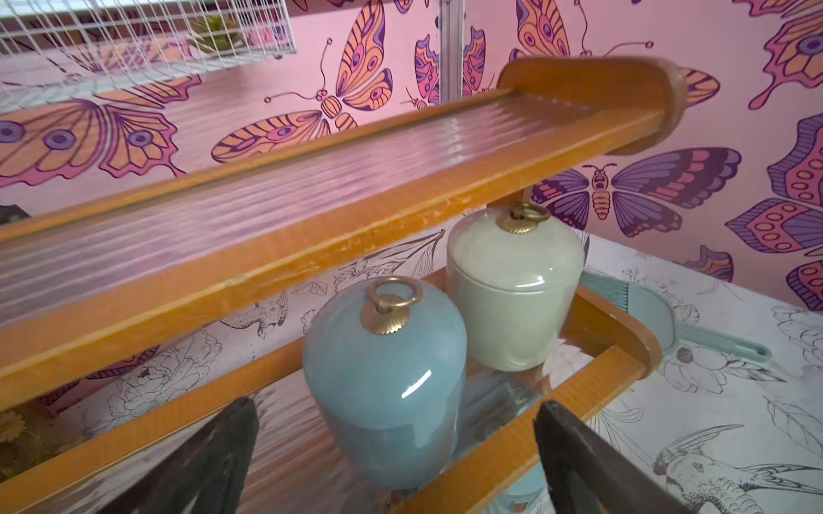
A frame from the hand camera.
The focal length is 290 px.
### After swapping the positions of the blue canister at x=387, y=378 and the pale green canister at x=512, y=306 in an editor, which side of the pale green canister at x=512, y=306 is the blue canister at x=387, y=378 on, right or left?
right

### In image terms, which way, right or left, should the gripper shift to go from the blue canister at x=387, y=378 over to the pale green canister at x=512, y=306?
right

